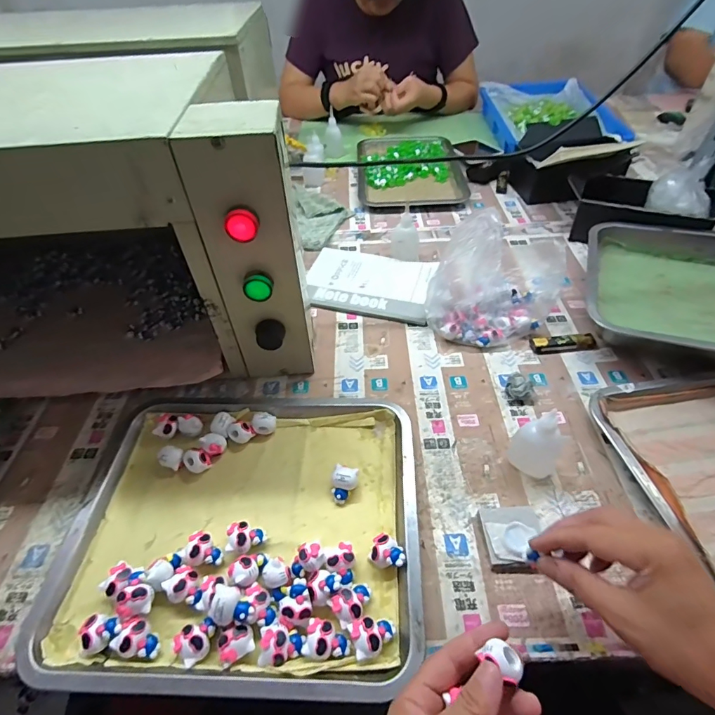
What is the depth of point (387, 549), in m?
0.34
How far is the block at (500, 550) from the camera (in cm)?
37.5
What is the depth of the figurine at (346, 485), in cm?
40.8
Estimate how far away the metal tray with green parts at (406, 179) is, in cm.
88.9
